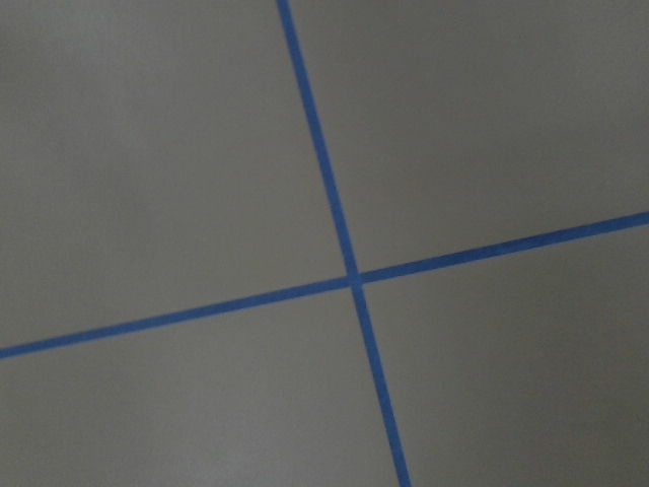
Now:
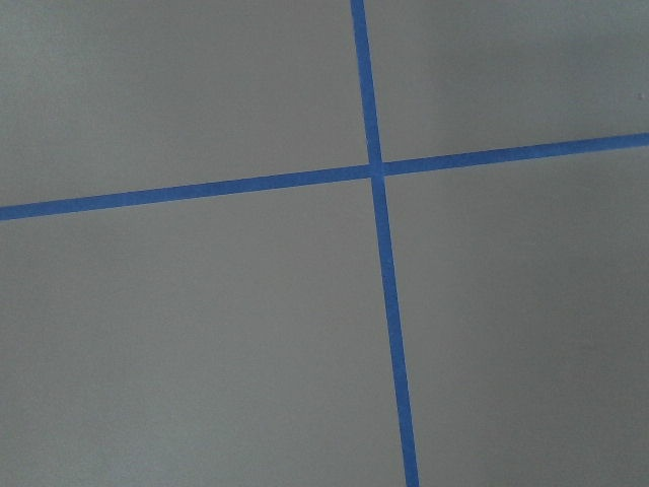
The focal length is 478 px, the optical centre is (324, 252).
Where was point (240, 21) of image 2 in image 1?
[223, 163]
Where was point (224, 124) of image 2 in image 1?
[220, 253]
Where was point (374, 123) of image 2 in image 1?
[348, 238]
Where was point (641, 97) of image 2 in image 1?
[607, 184]
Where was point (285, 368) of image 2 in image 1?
[295, 454]
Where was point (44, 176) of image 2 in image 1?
[87, 309]
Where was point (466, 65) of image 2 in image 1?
[427, 175]
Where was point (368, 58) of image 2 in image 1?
[336, 181]
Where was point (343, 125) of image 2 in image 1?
[320, 243]
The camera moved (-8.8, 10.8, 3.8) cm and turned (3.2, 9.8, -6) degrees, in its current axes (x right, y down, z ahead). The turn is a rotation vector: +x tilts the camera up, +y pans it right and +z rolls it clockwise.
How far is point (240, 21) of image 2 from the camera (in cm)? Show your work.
Same point in image 1: (223, 163)
Lens distortion: small
Without the rotation = (223, 163) rotated by (-3.2, -9.8, 6) degrees = (144, 172)
Parallax in y = 172 - 21 = 151 px
Pixels from centre = 172 - 252 = -80 px
Depth = (focal length * move down - pixels from centre * move ahead) / parallax = (478 * 10.8 - (-80) * 3.8) / 151 = (5162.4 - (-304)) / 151 = 5466.4 / 151 = 36.2 cm
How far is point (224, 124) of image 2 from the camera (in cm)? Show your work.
Same point in image 1: (220, 253)
Lens distortion: small
Without the rotation = (220, 253) rotated by (-3.2, -9.8, 6) degrees = (129, 265)
Parallax in y = 265 - 124 = 141 px
Pixels from centre = 265 - 252 = 13 px
Depth = (focal length * move down - pixels from centre * move ahead) / parallax = (478 * 10.8 - 13 * 3.8) / 141 = (5162.4 - 49.4) / 141 = 5113 / 141 = 36.3 cm
